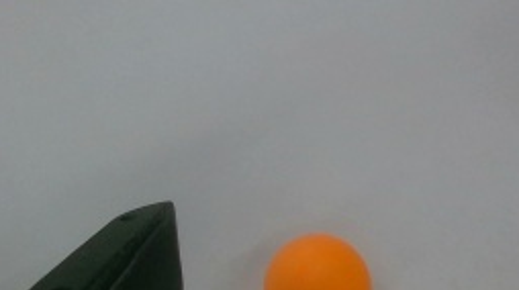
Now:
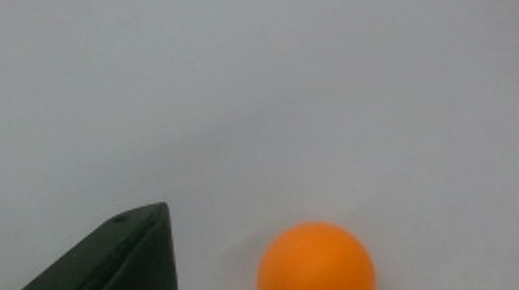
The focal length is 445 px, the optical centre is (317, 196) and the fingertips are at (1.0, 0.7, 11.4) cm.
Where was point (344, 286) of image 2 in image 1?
out of view
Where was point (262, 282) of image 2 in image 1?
[268, 289]
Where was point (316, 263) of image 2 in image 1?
[316, 270]
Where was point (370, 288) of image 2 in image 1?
out of view
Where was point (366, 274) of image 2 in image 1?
[363, 280]
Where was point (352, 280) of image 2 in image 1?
[350, 286]
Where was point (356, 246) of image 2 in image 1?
[353, 254]
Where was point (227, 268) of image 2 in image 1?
[232, 275]
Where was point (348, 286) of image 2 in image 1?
out of view
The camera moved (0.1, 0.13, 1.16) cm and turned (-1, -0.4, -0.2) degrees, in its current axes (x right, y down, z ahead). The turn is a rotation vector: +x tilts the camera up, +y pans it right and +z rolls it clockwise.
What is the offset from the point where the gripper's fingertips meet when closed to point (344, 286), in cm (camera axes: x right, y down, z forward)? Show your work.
In image 1: out of view, so can't triangulate
Depth ≈ 13.8 cm
Right of the camera = (x - centre x) × depth / focal length = (344 - 317) × 13.8 / 445 = 0.8 cm
Down from the camera = (y - centre y) × depth / focal length = (286 - 196) × 13.8 / 445 = 2.8 cm
Offset = (right, down, depth) - fingertips = (0.8, 2.8, 13.8) - (1.0, 0.7, 11.4) = (-0.2, 2.1, 2.4) cm
Would the fingertips close on that exact spot? no
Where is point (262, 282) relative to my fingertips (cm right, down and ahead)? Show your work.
In image 1: (268, 289)
Lens distortion: small
Corrected for the turn = (268, 289) rotated by (1, 0.4, 0.2) degrees = (271, 281)
Shift in x = 271 - 262 = 9 px, too small to triangulate
Depth ≈ 14.5 cm
Right of the camera = (x - centre x) × depth / focal length = (262 - 317) × 14.5 / 445 = -1.8 cm
Down from the camera = (y - centre y) × depth / focal length = (282 - 196) × 14.5 / 445 = 2.8 cm
Offset = (right, down, depth) - fingertips = (-1.8, 2.8, 14.5) - (1.0, 0.7, 11.4) = (-2.8, 2.1, 3.1) cm
Would the fingertips close on that exact spot? no
